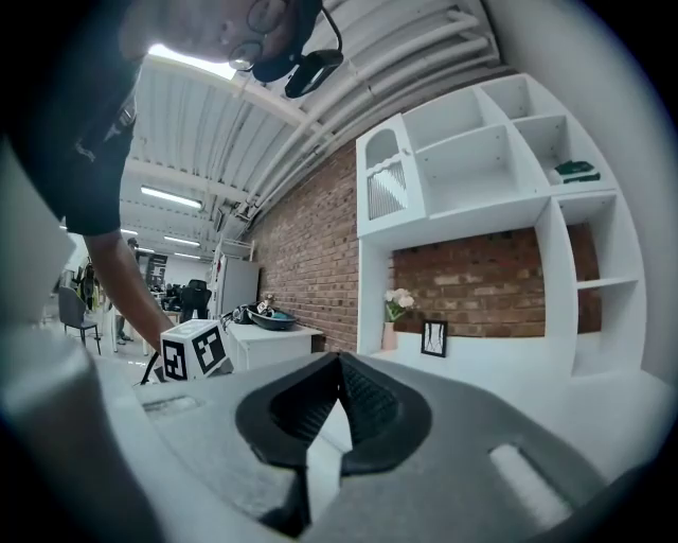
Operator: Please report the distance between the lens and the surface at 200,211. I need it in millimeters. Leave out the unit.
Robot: 2610
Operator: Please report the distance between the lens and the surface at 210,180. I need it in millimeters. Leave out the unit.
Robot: 2333
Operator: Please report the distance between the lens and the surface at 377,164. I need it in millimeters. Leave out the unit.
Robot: 696
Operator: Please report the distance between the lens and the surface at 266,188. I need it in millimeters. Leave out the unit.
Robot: 2226
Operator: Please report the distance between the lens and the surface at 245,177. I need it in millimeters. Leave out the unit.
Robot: 2445
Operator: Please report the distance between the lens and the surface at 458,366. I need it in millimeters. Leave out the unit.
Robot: 508
